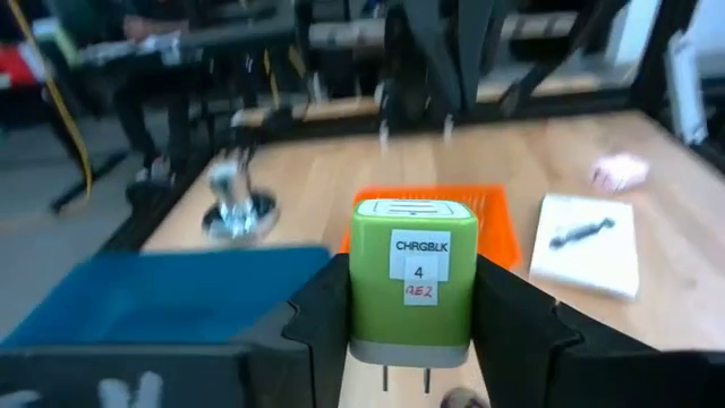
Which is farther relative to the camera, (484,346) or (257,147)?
(257,147)

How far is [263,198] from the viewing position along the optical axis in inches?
19.17

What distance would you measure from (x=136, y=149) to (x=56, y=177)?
30.40 inches

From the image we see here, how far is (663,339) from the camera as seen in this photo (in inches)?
11.14

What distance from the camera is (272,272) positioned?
0.35 metres

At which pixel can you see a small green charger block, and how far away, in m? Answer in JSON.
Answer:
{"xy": [410, 282], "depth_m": 0.090}

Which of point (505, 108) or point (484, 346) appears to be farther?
point (505, 108)

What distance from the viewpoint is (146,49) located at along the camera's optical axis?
1789mm

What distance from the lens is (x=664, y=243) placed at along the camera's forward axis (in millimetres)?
361

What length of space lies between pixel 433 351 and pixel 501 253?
26.7 cm

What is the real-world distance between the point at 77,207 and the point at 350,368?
266.2 centimetres

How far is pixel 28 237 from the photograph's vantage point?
2065mm

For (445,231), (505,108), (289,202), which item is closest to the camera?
(445,231)

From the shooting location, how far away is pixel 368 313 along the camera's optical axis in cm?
9.2

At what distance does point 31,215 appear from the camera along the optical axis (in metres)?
2.26

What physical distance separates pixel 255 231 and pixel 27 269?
2.11 meters

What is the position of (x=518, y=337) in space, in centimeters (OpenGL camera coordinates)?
(2.9, -2.5, -7.0)

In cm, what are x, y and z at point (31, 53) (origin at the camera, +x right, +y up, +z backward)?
(-160.0, 73.7, -173.9)
